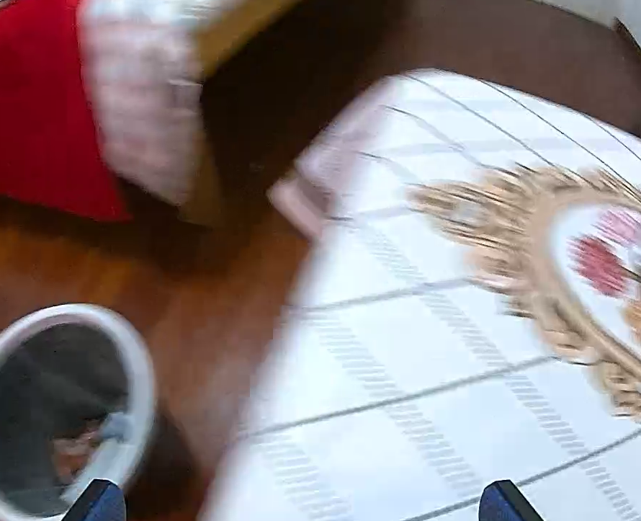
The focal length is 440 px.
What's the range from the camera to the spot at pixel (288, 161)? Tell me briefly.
I'd say 95.8 cm.
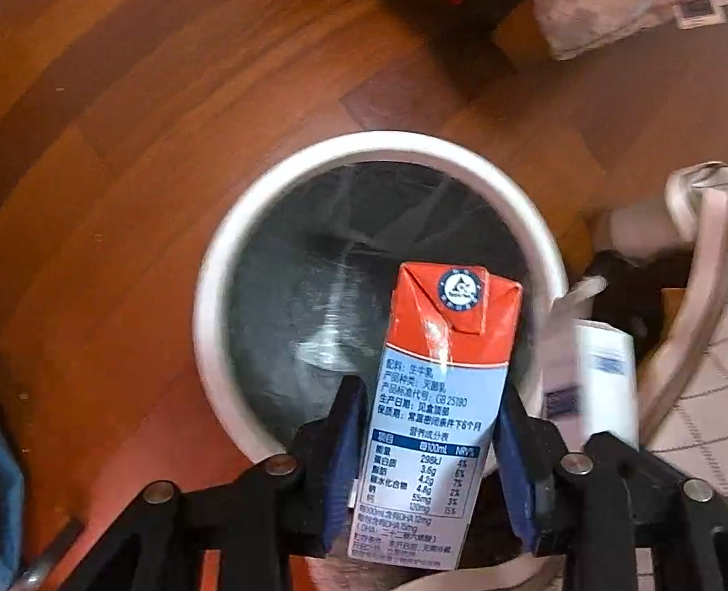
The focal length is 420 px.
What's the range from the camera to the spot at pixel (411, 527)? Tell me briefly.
I'd say 9.4 cm.
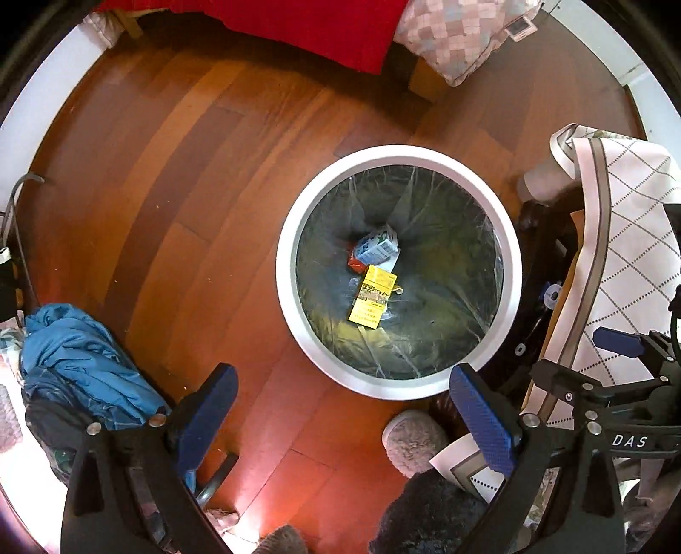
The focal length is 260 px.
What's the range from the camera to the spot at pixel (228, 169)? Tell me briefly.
I'd say 47.7 cm.
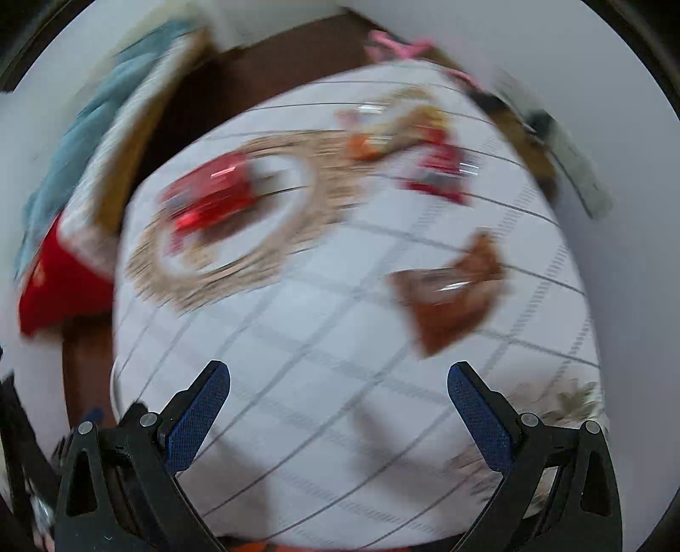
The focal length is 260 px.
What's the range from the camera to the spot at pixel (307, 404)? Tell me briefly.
I'd say 19.5 cm.
